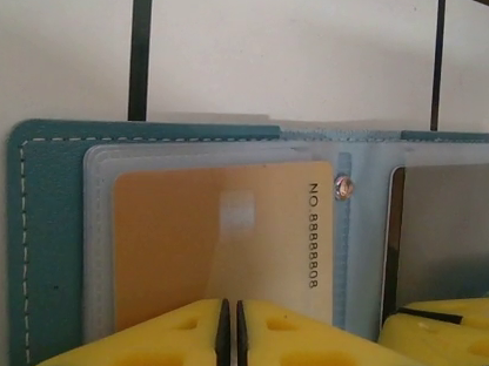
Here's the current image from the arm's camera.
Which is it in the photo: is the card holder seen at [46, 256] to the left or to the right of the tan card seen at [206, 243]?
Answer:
left
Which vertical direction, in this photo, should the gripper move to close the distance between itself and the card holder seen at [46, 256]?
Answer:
up
